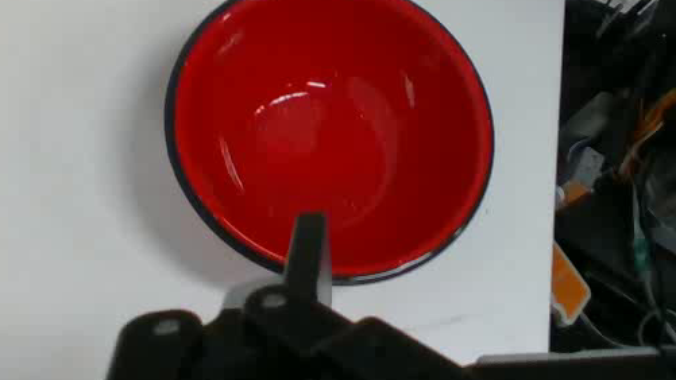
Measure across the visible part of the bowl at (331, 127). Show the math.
True size ≈ 14.8 cm
Opposite edges: (168, 95), (489, 159)
Size in pixels = √((489 − 168)² + (159 − 95)²) = 327 px
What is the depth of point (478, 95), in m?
0.392
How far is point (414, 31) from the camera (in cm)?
40.6
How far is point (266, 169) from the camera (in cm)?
41.1
